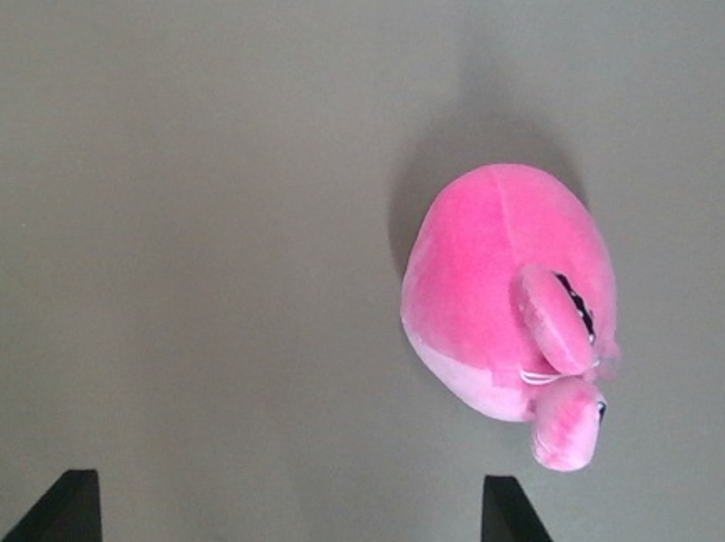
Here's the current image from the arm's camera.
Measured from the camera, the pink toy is thirty-nine centimetres away.
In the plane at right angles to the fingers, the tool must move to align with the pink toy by twelve centimetres to the right and three centimetres up.
